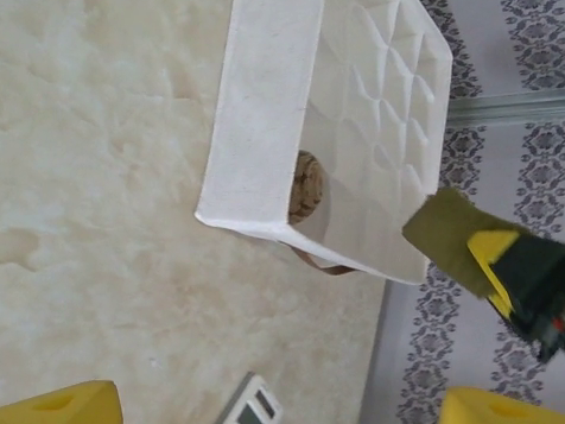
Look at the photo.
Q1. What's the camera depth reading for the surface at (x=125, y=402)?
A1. That's 37.4 cm.

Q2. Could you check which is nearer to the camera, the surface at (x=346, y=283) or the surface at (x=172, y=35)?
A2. The surface at (x=172, y=35) is in front.

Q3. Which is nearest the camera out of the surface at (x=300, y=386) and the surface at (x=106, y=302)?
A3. That would be the surface at (x=106, y=302).

